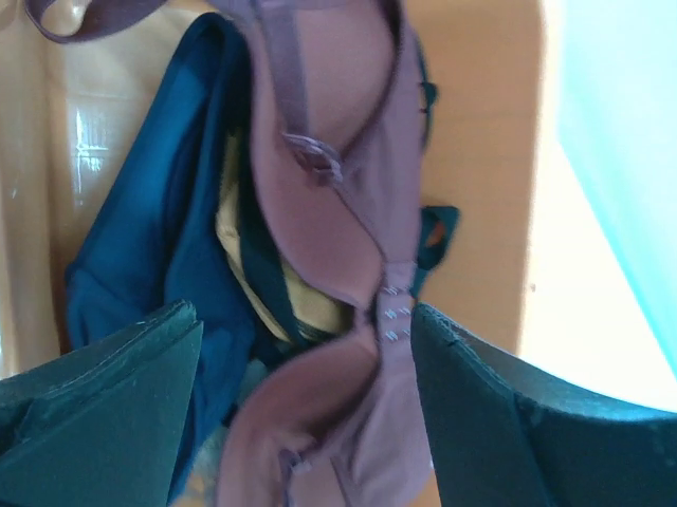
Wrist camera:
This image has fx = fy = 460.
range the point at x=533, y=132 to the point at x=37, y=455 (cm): 27.3
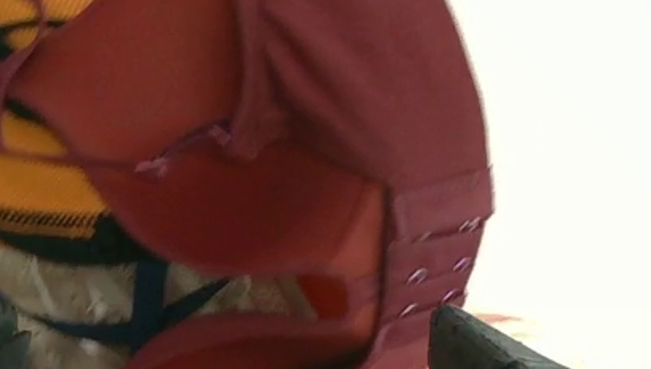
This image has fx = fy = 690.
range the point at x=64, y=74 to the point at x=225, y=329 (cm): 10.7
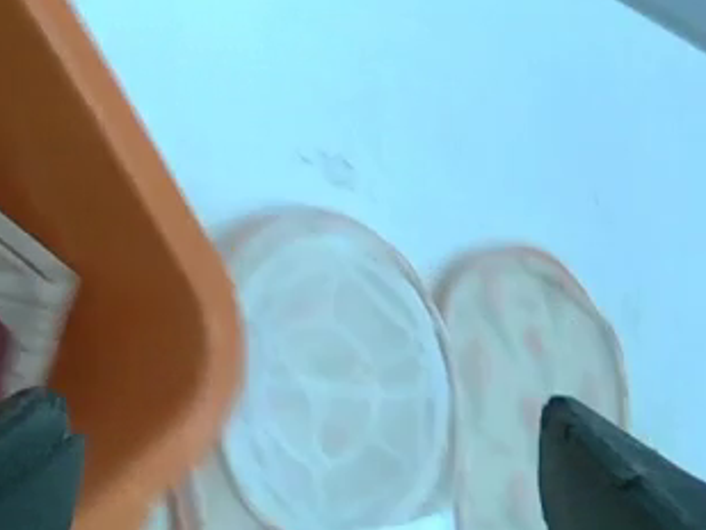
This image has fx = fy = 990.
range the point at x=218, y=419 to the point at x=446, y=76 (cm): 34.2
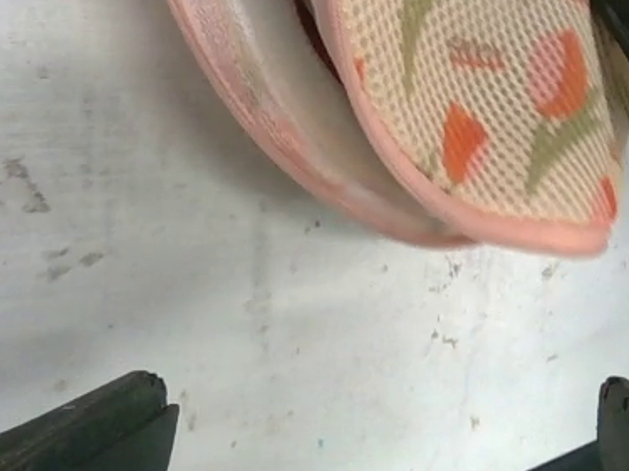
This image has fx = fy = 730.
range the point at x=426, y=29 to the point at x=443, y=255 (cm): 10.7
